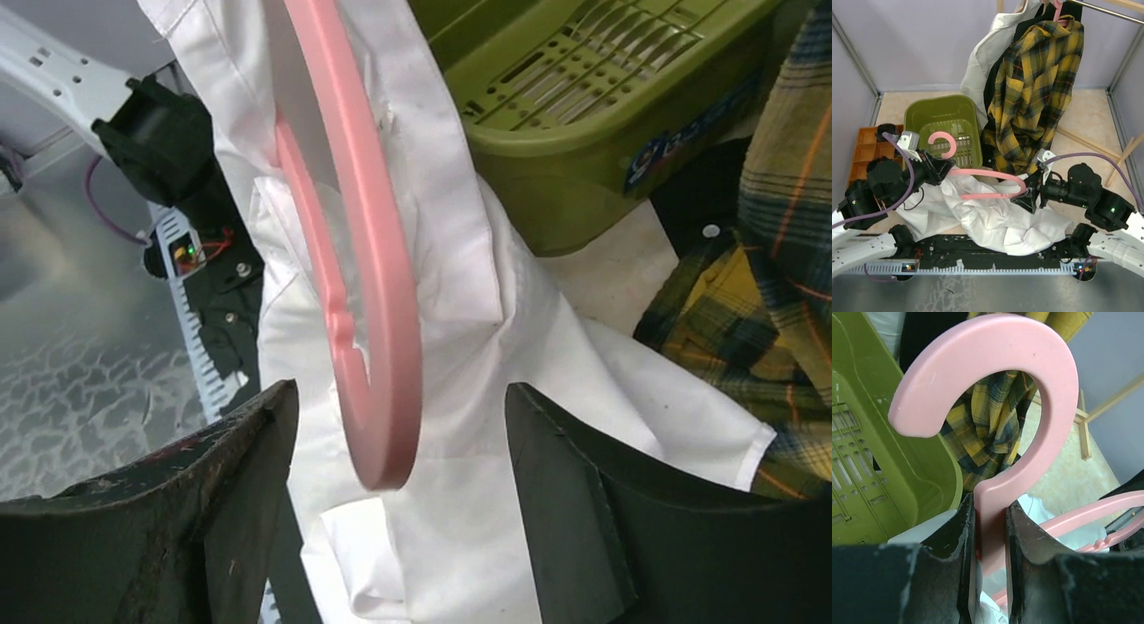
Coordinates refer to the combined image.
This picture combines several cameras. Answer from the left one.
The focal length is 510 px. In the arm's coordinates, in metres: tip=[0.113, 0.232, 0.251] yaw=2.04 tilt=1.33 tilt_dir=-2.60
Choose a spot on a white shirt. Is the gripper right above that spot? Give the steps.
White shirt: pixel (471, 422)
Where the gripper would land: (480, 470)
Error right in the picture ≈ -0.003 m
Error up in the picture ≈ 0.025 m
Picture right, in the arm's axes = (cos(yaw), sin(yaw)) = (cos(2.04), sin(2.04)) = (-0.452, 0.892)
Picture up, in the arm's axes = (-sin(yaw), cos(yaw)) = (-0.892, -0.452)
Move = error right × picture right + error up × picture up = -0.003 × (-0.452, 0.892) + 0.025 × (-0.892, -0.452) = (-0.021, -0.014) m
New position = tip + move = (0.113, 0.232) + (-0.021, -0.014) = (0.092, 0.218) m
Length of the move = √((-0.021)² + (-0.014)²) = 0.025 m
Lined up (within 0.02 m)? 0.025 ≥ 0.02, so no
